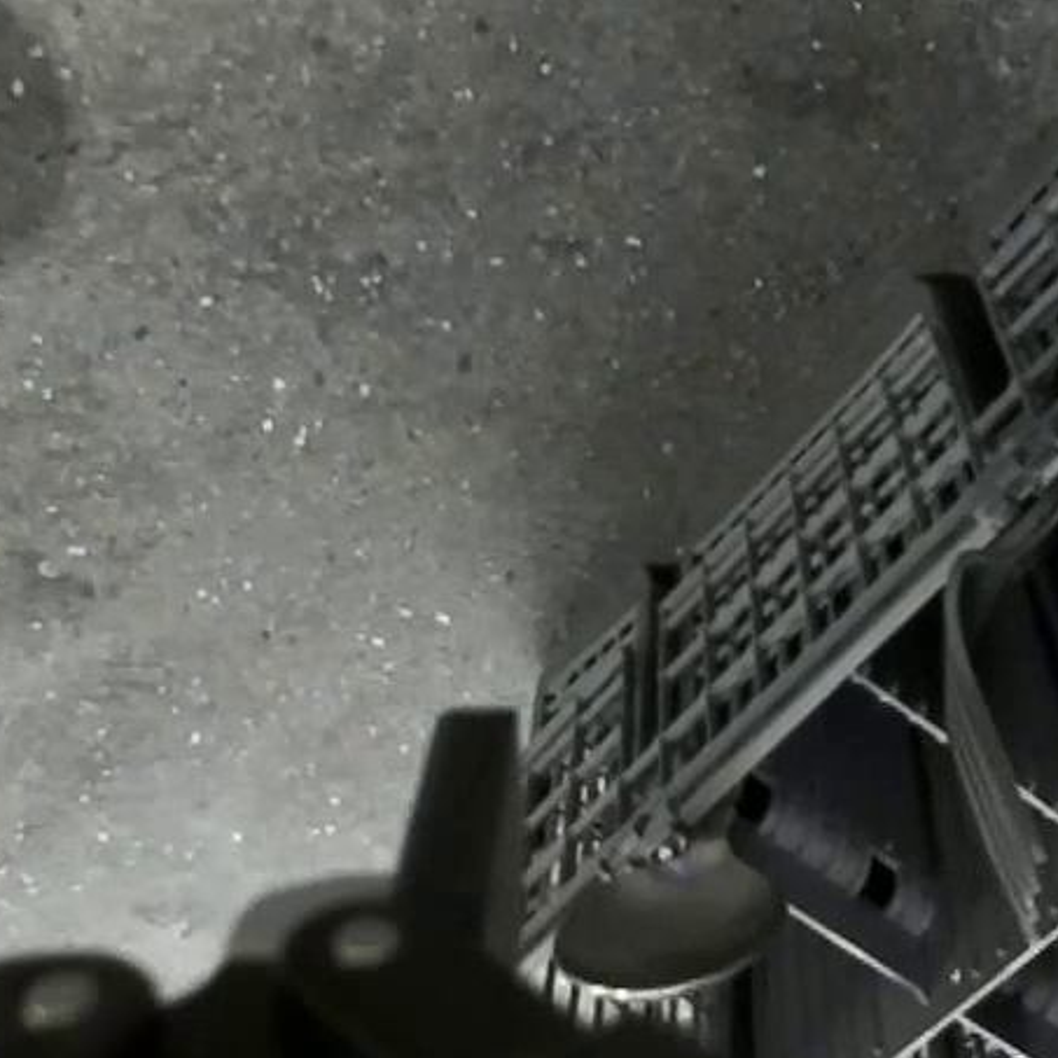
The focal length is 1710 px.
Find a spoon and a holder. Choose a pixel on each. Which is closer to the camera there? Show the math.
Spoon: at (671, 923), depth ≈ 29.1 cm
Holder: at (827, 531), depth ≈ 34.4 cm
Compare the depths: 29.1 < 34.4
Answer: spoon
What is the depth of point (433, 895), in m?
0.124
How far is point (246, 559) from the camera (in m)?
0.431
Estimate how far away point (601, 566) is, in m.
0.433
